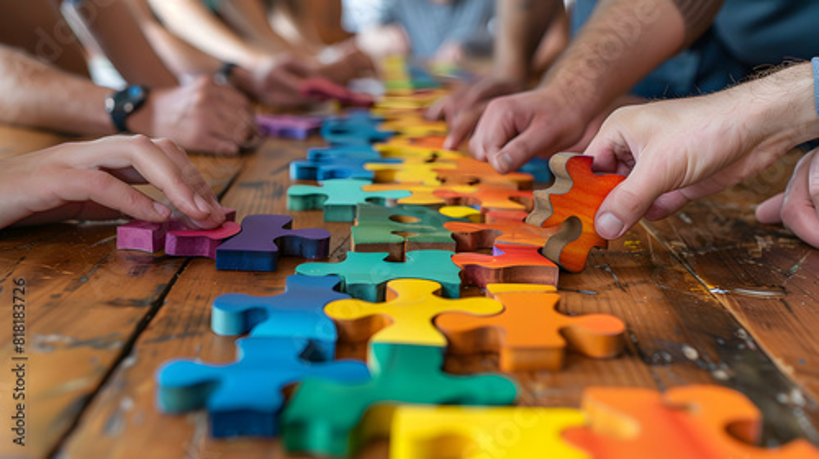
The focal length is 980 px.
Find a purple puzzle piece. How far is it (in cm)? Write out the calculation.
Location: (271, 243)
Endpoints: (217, 251), (328, 235)
Apparent size = sqrt((328 - 217)^2 + (251 - 235)^2) = 112 px
Physical size ≈ 7.4 cm
Distance = focal length * physical size / apparent size = 980 * 7.4 / 112 = 64.8 cm
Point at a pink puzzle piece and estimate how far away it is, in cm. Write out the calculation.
Location: (199, 240)
Endpoints: (166, 248), (241, 228)
Apparent size = sqrt((241 - 166)^2 + (248 - 228)^2) = 78 px
Physical size ≈ 5.1 cm
Distance = focal length * physical size / apparent size = 980 * 5.1 / 78 = 64.1 cm
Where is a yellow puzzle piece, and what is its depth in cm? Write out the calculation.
Location: (403, 313)
Endpoints: (330, 317), (500, 304)
Apparent size = sqrt((500 - 330)^2 + (317 - 304)^2) = 170 px
Physical size ≈ 9.3 cm
Distance = focal length * physical size / apparent size = 980 * 9.3 / 170 = 53.6 cm
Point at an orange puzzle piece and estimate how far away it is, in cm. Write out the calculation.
Location: (533, 333)
Endpoints: (436, 325), (621, 336)
Apparent size = sqrt((621 - 436)^2 + (336 - 325)^2) = 185 px
Physical size ≈ 9.9 cm
Distance = focal length * physical size / apparent size = 980 * 9.9 / 185 = 52.4 cm
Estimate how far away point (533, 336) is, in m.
0.516
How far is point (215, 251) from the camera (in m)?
0.633
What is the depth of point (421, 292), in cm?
56.4
